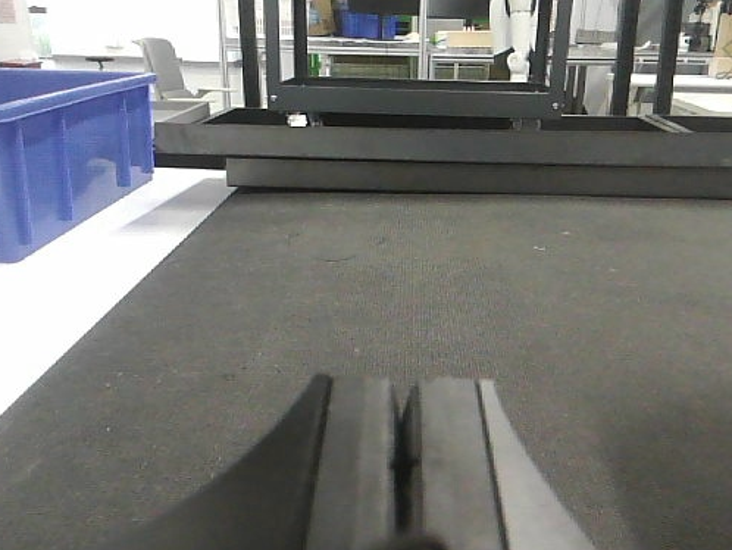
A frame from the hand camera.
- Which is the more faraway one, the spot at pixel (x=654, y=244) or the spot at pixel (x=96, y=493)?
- The spot at pixel (x=654, y=244)
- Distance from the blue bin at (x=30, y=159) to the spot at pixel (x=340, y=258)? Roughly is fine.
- 0.34 m
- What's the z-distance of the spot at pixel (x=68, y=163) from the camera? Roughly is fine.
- 0.85 m
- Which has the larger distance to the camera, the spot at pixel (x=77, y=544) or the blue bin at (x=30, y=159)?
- The blue bin at (x=30, y=159)
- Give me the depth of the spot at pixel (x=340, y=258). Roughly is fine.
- 0.74 m
